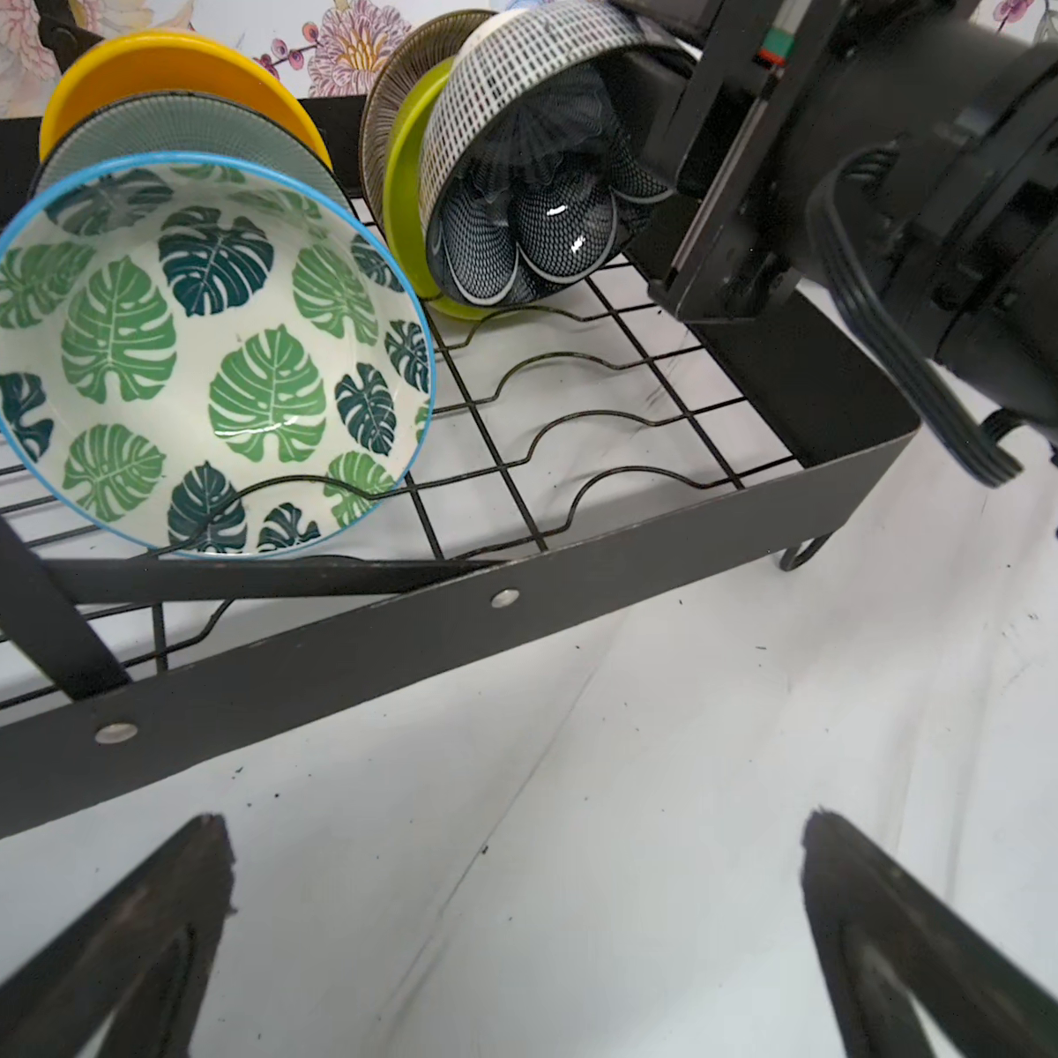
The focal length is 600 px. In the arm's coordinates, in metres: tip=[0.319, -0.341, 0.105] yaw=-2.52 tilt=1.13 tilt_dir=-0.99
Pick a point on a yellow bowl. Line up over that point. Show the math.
Yellow bowl: at (159, 60)
Going straight down, the gripper lands at: (480, 930)
Offset right in the image: about -0.131 m
Offset up in the image: about 0.241 m
Image right, in the arm's axes = (cos(yaw), sin(yaw)) = (cos(-2.52), sin(-2.52)) = (-0.813, -0.582)
Image up, in the arm's axes = (-sin(yaw), cos(yaw)) = (0.582, -0.813)
Move = offset right * image right + offset up * image up = -0.131 * (-0.813, -0.582) + 0.241 * (0.582, -0.813) = (0.247, -0.120) m
Target = tip + move = (0.319, -0.341) + (0.247, -0.120) = (0.566, -0.461) m
Distance to move = sqrt(0.247^2 + (-0.120)^2) = 0.275 m
Already lined up (within 0.02 m)? 0.275 >= 0.02, so no
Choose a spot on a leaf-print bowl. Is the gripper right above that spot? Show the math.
Leaf-print bowl: at (200, 324)
Going straight down, the gripper lands at: (480, 930)
Offset right in the image: about -0.106 m
Offset up in the image: about 0.161 m
Image right, in the arm's axes = (cos(yaw), sin(yaw)) = (cos(-2.52), sin(-2.52)) = (-0.813, -0.582)
Image up, in the arm's axes = (-sin(yaw), cos(yaw)) = (0.582, -0.813)
Move = offset right * image right + offset up * image up = -0.106 * (-0.813, -0.582) + 0.161 * (0.582, -0.813) = (0.180, -0.069) m
Target = tip + move = (0.319, -0.341) + (0.180, -0.069) = (0.499, -0.410) m
Distance to move = sqrt(0.180^2 + (-0.069)^2) = 0.193 m
Lined up (within 0.02 m)? 0.193 >= 0.02, so no
